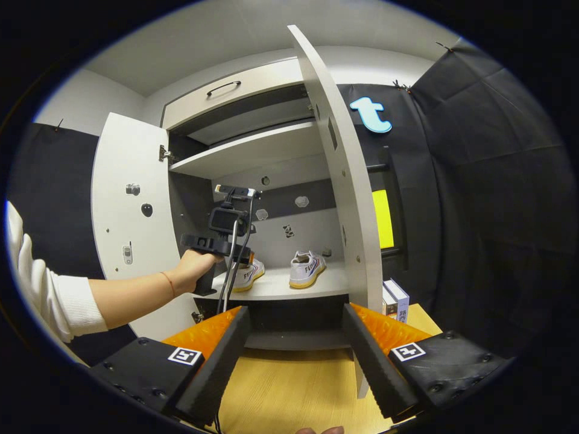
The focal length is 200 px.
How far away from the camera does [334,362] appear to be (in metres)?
0.427

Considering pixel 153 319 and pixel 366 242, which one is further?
pixel 153 319

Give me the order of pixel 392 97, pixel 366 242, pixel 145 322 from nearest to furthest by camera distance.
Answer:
pixel 366 242, pixel 145 322, pixel 392 97

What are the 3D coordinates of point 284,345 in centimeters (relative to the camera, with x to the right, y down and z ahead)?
(-1.5, 41.1, 43.7)

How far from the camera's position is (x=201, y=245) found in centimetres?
32.5

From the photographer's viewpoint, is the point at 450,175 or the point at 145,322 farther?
the point at 450,175

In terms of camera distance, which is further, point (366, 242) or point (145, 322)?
point (145, 322)

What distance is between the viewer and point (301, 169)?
710 mm

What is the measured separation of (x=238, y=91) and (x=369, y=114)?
2.523 feet

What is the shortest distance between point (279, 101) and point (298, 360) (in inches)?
37.21

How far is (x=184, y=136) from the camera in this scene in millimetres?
600

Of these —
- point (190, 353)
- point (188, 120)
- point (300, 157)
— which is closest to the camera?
point (190, 353)

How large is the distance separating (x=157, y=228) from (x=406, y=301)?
744 mm

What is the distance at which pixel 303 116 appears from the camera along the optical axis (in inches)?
25.57

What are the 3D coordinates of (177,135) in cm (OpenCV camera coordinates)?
(-40.5, -33.5, 55.8)

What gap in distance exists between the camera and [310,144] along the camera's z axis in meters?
0.571

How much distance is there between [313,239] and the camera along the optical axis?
0.706 meters

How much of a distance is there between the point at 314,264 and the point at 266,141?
0.411 m

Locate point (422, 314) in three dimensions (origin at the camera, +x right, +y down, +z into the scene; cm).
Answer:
(59.1, 48.8, 60.5)

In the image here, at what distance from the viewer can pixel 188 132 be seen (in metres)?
0.570

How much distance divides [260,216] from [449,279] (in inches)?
41.26

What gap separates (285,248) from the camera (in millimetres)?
728

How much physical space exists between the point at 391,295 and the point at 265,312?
1.525 feet
